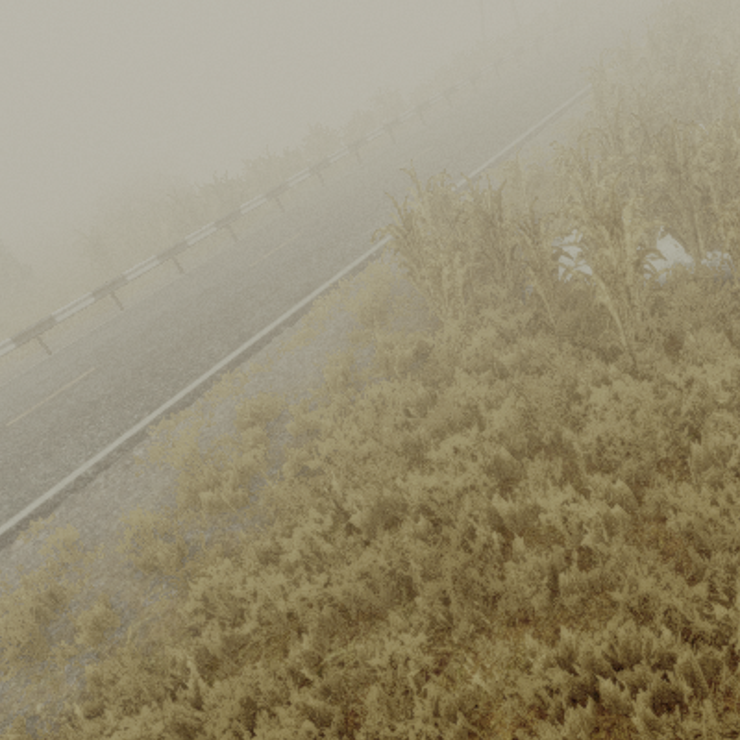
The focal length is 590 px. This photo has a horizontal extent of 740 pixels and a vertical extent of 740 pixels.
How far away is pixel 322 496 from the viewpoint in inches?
255

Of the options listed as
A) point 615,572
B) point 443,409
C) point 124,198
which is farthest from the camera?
point 124,198

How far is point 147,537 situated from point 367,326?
14.0 ft

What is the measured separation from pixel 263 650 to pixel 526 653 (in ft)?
8.01

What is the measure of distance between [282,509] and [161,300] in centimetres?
1003

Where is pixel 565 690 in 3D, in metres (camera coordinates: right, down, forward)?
(1.26, 2.01, 3.86)

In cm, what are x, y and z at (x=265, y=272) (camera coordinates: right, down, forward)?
(-232, -229, 1367)

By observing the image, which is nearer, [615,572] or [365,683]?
[615,572]

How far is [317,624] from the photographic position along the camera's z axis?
5.23 m

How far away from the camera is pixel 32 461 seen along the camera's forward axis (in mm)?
10090

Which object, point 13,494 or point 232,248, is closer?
point 13,494

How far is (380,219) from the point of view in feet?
45.4

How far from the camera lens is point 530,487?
5.10m

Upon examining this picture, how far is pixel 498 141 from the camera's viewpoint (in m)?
15.8

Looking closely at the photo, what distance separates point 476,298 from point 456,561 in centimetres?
479

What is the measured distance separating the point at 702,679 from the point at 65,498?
26.9 feet

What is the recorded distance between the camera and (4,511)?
911 centimetres

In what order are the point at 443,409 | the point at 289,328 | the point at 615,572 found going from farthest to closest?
the point at 289,328
the point at 443,409
the point at 615,572

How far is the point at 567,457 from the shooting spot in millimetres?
5737

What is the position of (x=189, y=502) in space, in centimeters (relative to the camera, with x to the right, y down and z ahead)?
(-207, 150, 744)

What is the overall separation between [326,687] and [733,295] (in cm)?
587

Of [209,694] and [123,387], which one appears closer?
[209,694]
